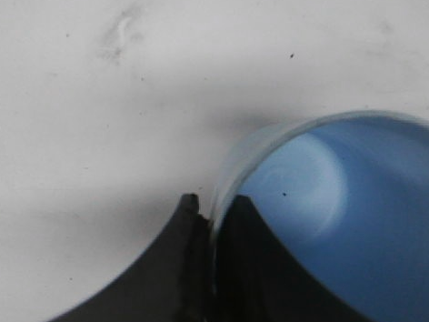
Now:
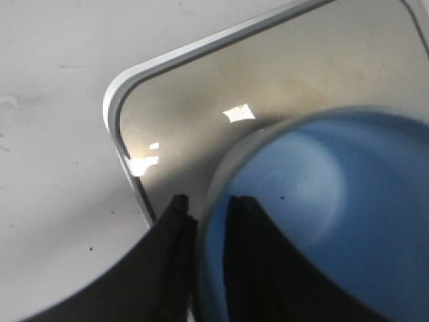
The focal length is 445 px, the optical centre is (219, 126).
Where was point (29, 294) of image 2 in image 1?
hidden
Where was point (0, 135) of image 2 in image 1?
out of view
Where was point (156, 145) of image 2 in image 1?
out of view
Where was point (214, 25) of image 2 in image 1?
out of view
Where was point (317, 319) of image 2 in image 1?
on the gripper
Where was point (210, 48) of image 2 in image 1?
out of view
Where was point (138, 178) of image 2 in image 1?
out of view
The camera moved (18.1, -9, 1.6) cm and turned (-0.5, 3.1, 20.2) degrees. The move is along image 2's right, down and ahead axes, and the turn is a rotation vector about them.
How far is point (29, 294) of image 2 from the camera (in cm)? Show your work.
Match in image 1: hidden, so can't triangulate
Estimated depth ~ 21.1 cm
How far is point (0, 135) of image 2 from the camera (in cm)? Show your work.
Match in image 1: out of view, so can't triangulate
Estimated depth ~ 21.2 cm
